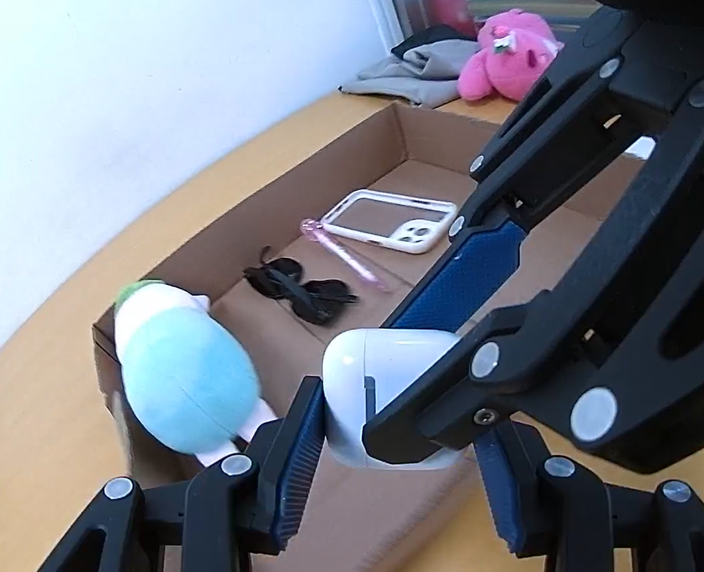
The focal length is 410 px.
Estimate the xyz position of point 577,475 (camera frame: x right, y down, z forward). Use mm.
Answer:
(43, 38, 65)

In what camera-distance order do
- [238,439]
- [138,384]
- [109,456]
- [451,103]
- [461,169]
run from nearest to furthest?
[138,384] → [238,439] → [109,456] → [461,169] → [451,103]

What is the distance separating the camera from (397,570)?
0.201 m

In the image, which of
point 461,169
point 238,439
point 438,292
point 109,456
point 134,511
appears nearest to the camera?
point 134,511

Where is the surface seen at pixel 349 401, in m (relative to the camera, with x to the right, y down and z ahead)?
(-0.001, 0.031, 0.106)

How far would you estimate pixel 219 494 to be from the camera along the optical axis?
7.0 cm

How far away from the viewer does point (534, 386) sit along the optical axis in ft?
0.196

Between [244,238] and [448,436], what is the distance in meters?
0.382

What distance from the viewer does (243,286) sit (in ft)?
1.430

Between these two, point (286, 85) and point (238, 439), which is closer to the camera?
point (238, 439)

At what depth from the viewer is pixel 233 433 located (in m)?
0.259

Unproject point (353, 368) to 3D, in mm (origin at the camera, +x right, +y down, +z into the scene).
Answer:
(0, 22, 107)

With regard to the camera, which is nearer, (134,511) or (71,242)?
(134,511)

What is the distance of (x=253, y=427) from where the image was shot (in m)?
0.269

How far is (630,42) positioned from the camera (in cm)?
7.0

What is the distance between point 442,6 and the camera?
87.1 centimetres

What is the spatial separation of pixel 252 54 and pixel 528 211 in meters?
0.883

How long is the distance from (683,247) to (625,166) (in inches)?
11.76

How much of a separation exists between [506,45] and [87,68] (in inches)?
30.25

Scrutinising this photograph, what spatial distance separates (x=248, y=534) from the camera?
67 millimetres

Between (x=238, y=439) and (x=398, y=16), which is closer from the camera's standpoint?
(x=238, y=439)

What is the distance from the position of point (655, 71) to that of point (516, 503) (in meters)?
0.094

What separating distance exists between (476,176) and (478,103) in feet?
1.877
